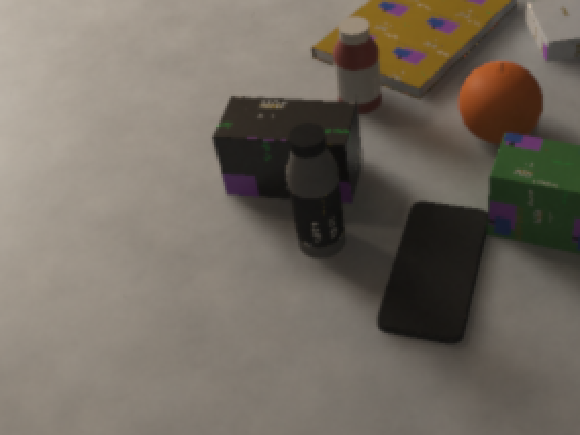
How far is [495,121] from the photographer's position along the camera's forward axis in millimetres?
832

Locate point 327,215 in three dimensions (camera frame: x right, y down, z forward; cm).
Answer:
(3.3, -0.2, 76.6)

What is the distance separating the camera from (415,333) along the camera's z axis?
725mm

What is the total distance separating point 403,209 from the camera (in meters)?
0.833

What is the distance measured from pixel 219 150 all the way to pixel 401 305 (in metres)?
0.226

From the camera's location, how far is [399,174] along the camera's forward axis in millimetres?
866

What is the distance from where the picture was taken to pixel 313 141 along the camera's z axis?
2.362 feet

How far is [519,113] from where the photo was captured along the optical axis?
82.6cm

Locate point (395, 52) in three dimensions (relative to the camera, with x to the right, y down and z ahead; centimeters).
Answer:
(11.7, -18.3, 97.9)

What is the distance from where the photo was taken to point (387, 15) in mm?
1032

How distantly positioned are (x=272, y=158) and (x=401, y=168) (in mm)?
134

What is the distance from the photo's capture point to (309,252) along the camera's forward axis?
2.629 feet

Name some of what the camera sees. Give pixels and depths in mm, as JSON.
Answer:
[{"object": "box", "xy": [566, 197], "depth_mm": 726}, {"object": "phone", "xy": [433, 272], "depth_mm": 765}, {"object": "bottle", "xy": [358, 66], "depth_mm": 892}]
